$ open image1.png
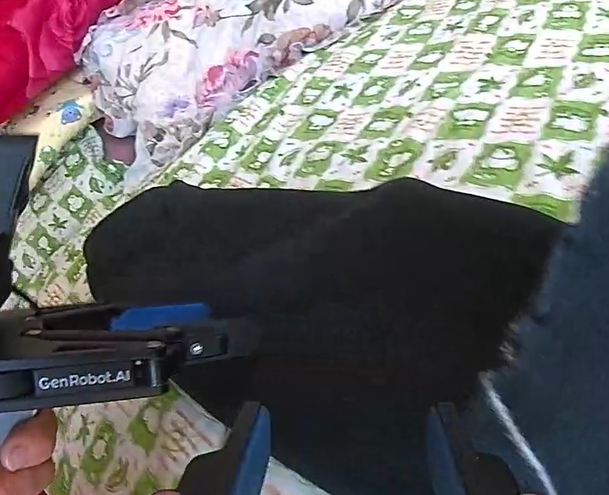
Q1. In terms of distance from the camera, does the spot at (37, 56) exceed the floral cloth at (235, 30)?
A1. no

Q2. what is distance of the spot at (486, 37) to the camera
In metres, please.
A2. 0.385

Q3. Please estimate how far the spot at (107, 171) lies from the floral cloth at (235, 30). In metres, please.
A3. 0.260

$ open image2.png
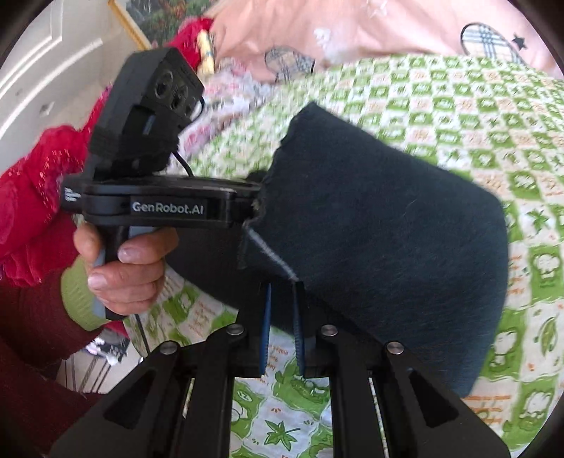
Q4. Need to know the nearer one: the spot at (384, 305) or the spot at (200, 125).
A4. spot at (384, 305)

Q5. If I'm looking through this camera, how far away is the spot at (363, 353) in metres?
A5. 0.062

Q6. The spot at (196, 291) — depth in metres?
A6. 0.223

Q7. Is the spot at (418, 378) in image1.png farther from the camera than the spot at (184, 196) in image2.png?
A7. yes

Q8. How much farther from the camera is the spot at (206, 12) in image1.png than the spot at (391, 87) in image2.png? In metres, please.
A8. 0.279

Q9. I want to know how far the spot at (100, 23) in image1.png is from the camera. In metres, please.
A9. 0.552

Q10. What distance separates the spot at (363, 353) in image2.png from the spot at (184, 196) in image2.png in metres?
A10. 0.090

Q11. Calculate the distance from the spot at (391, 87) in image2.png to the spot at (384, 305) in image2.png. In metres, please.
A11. 0.389

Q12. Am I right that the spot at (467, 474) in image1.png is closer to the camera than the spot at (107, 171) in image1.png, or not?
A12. yes

